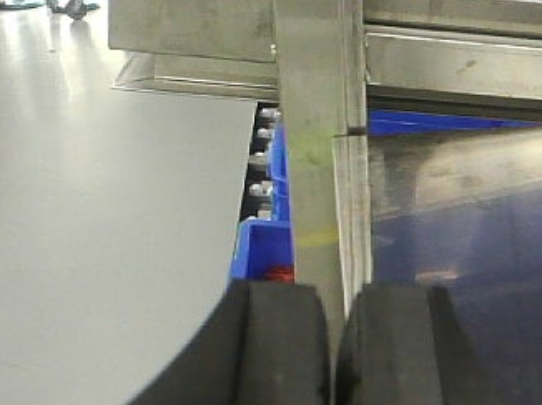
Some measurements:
> From where the camera sits, does the point at (147, 180) lie nearer than the point at (468, 67)?
No
> From where the camera sits, does the point at (409, 279) lie nearer than the point at (371, 161)?
Yes
> From where the camera sits, does the point at (241, 258) lie nearer than the point at (346, 58)?
No
> Judging from the image, how far is the point at (241, 258) from the point at (409, 279)? [millimetres] Reply in plain English.
The straight-line distance between the point at (241, 258) and the point at (409, 279) is 633 mm.
> What's the z-distance of the point at (534, 146) from the camera? [millimetres] Reply in plain English.
Relative to the camera, the point at (534, 146) sits at a depth of 557 mm.
> Length of the straight line joining the point at (371, 161) and the point at (147, 180)? [millimetres] Reply in plain English.
The 3D distance between the point at (371, 161) and the point at (147, 180) comes to 1841 mm.
